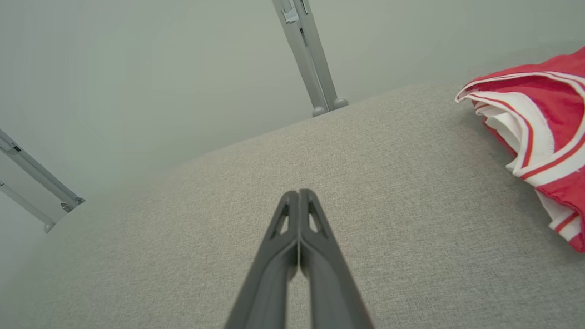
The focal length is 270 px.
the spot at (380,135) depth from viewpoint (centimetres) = 34
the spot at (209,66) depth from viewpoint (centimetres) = 62
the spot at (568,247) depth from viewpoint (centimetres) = 18
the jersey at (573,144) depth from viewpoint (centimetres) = 19
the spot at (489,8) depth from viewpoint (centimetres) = 55
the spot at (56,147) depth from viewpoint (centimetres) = 77
